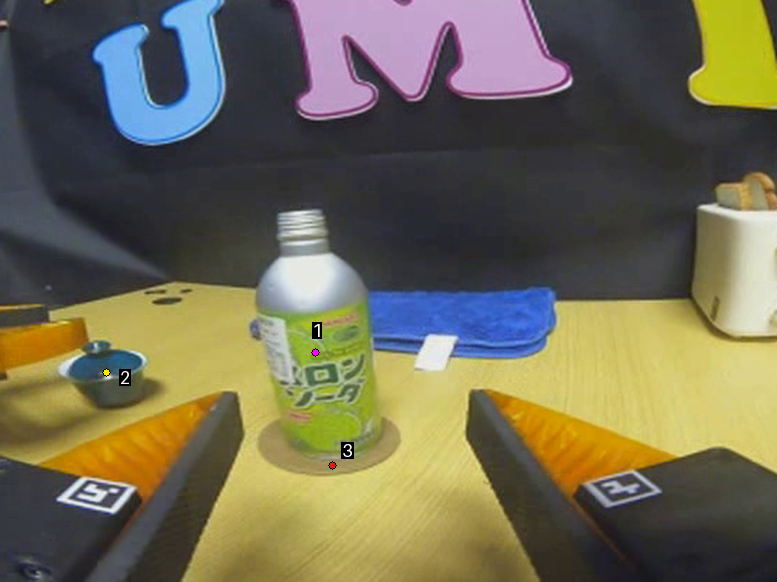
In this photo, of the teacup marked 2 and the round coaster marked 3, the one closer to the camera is the round coaster.
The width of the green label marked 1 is 5.8 cm.
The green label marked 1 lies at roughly 22.0 cm from the camera.
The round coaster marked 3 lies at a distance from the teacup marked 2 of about 21.8 cm.
